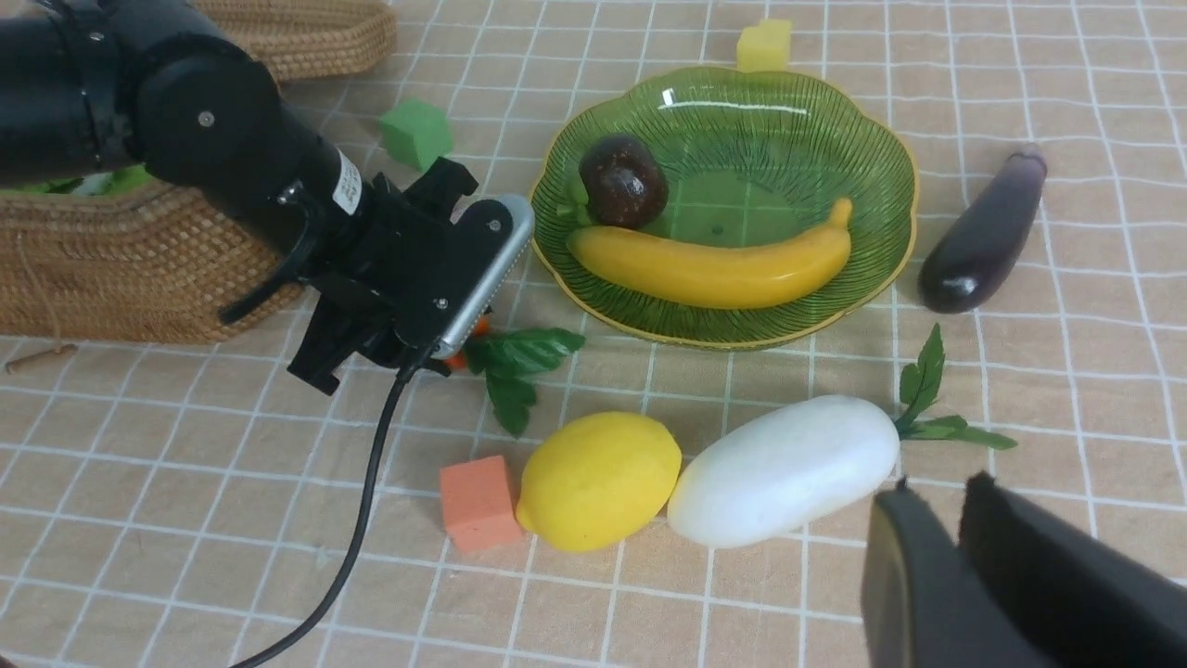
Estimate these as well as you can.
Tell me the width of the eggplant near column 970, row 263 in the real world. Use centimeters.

I'd put it at 4.4 centimeters.

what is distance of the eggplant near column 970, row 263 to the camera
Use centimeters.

The eggplant near column 970, row 263 sits about 48.9 centimeters away.

